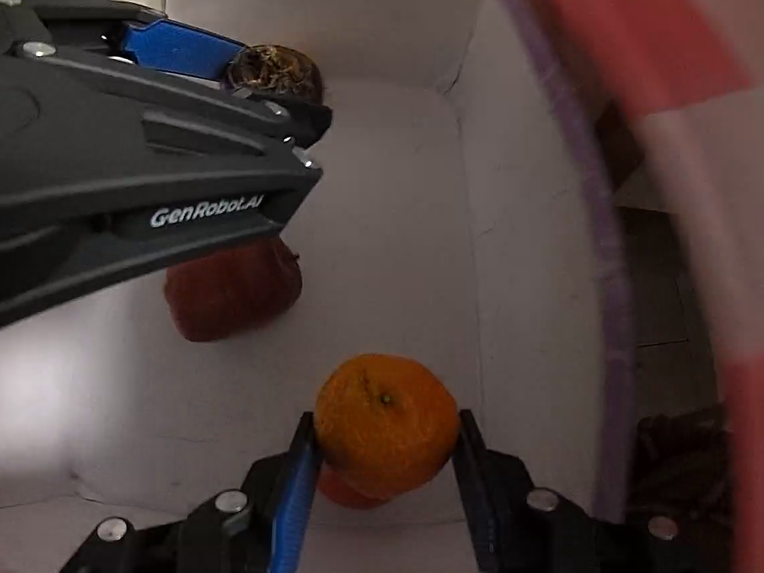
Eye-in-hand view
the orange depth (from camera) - 10 cm
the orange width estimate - 4 cm
